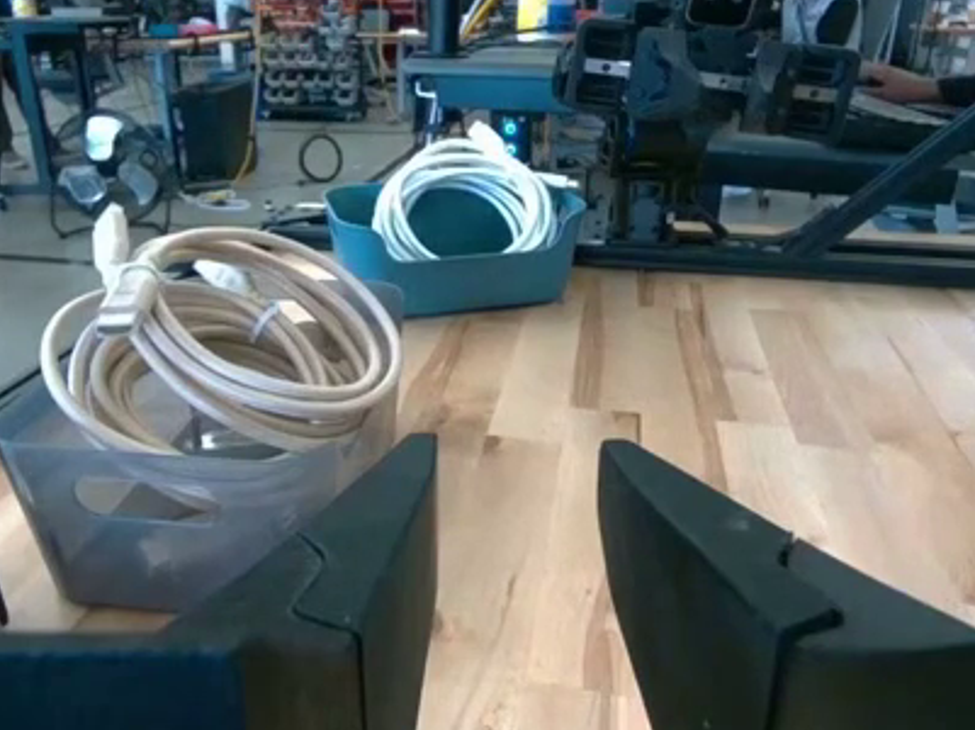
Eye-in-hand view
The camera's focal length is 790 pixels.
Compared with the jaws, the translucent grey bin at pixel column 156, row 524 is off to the left.
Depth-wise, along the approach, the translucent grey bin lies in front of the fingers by 6.8 inches.
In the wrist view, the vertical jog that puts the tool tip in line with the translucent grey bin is 4.9 inches down.
